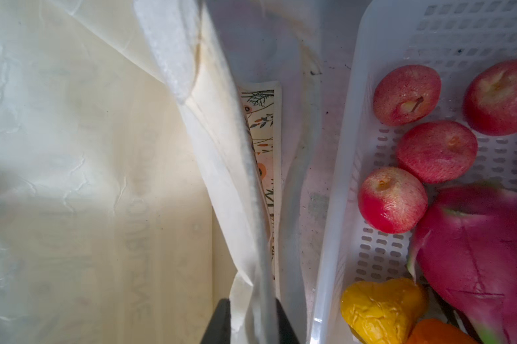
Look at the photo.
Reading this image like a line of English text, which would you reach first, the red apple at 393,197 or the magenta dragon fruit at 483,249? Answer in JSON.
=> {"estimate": "the red apple"}
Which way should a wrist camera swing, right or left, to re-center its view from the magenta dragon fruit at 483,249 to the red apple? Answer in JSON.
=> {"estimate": "left"}
